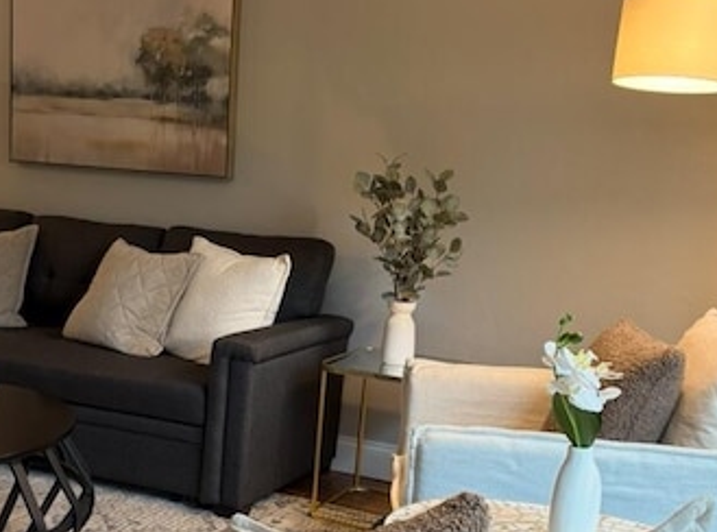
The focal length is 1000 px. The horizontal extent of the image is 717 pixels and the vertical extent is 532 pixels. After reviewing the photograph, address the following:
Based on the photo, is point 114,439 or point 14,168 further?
point 14,168

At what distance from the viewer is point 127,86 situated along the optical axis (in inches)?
170

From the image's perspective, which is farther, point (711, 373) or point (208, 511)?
point (208, 511)

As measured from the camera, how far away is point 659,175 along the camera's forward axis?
3522mm

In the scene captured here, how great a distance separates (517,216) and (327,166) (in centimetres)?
78

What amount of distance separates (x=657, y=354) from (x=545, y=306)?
124 centimetres

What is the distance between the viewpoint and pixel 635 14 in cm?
255

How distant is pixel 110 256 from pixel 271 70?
3.21ft

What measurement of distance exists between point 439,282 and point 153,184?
1358mm

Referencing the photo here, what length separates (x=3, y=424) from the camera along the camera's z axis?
2.53m

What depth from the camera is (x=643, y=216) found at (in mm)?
3546

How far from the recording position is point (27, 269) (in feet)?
13.6

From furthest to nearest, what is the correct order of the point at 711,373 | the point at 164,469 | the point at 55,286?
the point at 55,286
the point at 164,469
the point at 711,373

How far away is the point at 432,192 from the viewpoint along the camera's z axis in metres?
3.81

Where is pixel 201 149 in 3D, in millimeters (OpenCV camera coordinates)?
(-652, -480, 4176)

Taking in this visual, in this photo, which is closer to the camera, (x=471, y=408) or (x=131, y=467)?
(x=471, y=408)

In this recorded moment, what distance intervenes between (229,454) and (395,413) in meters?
0.90

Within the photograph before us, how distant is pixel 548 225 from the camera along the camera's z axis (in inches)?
145

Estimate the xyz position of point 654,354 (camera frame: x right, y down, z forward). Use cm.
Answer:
(71, 22, 247)

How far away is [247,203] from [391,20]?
92 cm

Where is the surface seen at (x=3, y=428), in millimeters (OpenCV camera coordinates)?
(-909, 413, 2487)

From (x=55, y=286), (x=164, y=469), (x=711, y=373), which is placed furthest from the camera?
(x=55, y=286)

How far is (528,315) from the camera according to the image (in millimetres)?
3726
